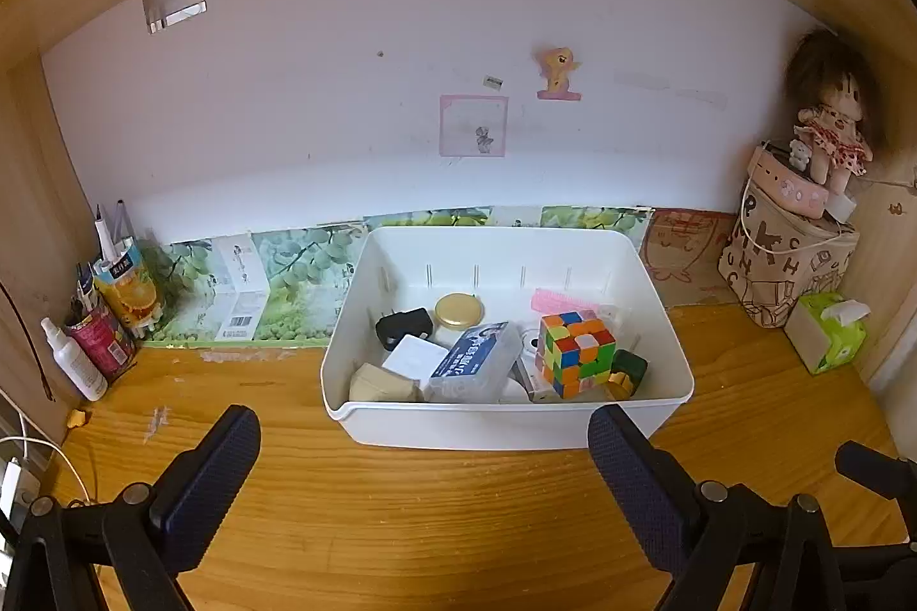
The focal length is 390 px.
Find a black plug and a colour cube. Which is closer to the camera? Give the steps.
Black plug: pixel (404, 325), depth ≈ 42.3 cm
Colour cube: pixel (576, 357), depth ≈ 31.0 cm
Comparison: 31.0 < 42.3
Closer: colour cube
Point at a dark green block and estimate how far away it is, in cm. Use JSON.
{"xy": [629, 370], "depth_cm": 33.7}
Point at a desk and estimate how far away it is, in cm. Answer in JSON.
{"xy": [420, 540], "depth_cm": 27.5}
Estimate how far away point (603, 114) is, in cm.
36.8
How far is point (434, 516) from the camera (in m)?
0.290
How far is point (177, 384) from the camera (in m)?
0.409
